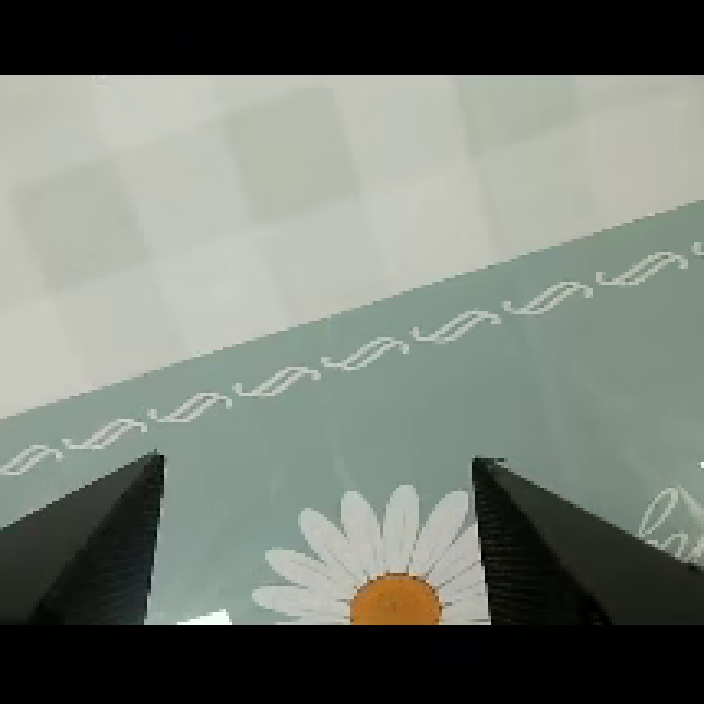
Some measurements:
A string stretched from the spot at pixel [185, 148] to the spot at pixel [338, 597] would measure 191 millimeters.
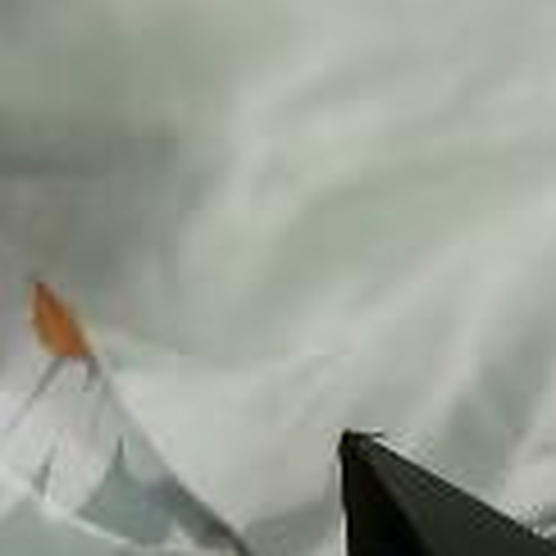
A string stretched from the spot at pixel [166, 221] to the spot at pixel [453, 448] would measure 168 millimeters.
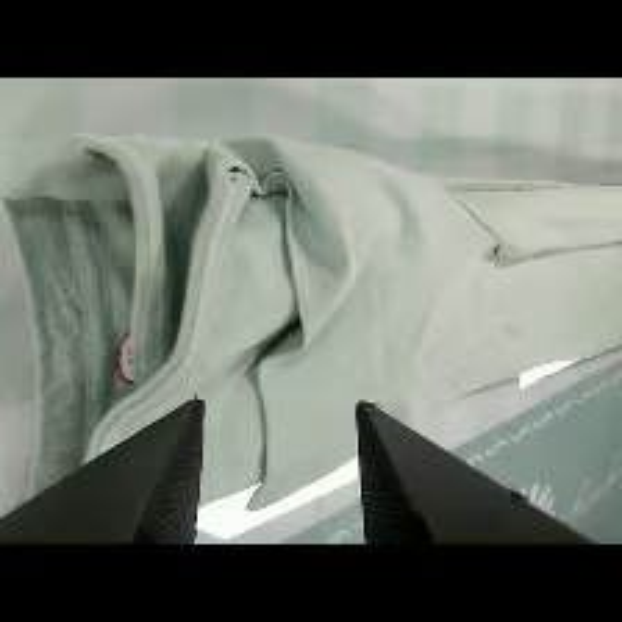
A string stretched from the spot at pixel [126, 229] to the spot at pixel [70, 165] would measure 32 millimeters.
